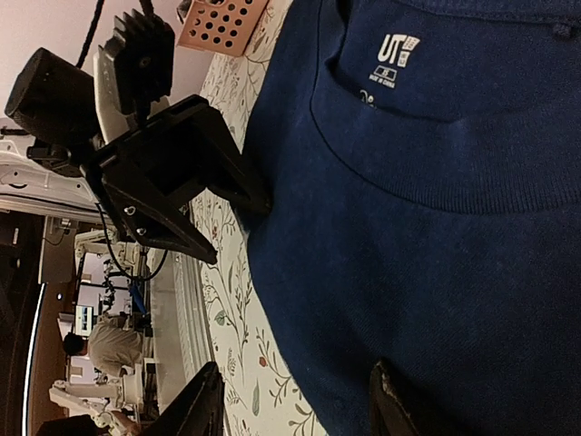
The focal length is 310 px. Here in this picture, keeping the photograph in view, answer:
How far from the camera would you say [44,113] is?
6.51 inches

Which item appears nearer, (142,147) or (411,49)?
(411,49)

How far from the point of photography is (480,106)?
0.069 metres

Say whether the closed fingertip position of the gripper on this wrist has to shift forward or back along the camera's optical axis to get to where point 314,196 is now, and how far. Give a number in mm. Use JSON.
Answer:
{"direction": "forward", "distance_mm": 40}

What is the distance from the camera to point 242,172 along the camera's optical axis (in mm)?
177

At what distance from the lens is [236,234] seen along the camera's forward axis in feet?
0.866

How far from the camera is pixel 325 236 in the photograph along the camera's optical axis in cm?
12.4

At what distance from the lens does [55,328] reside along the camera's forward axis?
3.105 m

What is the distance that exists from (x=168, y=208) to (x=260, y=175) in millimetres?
62

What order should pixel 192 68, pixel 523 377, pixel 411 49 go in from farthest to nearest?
pixel 192 68 > pixel 411 49 > pixel 523 377

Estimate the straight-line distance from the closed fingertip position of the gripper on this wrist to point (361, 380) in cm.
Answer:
2.5

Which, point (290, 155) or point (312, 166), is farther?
point (290, 155)

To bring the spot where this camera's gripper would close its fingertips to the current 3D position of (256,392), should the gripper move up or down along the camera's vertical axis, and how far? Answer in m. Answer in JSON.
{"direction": "down", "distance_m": 0.073}

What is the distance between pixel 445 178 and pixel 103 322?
3287mm

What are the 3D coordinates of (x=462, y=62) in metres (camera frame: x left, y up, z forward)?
(-0.050, 0.045, 0.073)

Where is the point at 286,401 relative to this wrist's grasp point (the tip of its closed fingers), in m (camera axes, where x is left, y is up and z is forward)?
(0.005, -0.057, 0.067)

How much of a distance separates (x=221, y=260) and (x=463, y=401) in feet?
0.846

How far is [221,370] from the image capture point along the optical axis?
0.262 metres

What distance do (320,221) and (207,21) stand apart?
30.3 cm

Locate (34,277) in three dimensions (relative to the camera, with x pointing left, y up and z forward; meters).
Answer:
(3.512, -0.833, 3.137)

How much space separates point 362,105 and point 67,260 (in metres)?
1.224

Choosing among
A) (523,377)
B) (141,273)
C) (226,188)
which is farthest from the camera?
(141,273)

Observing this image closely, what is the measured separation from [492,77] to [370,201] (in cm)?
5.6

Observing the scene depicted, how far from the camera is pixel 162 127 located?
0.181 meters

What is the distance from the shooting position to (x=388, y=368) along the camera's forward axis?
0.082 meters

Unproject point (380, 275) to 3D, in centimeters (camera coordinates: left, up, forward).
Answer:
(-2.9, -1.9, 9.6)

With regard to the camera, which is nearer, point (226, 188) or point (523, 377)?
point (523, 377)
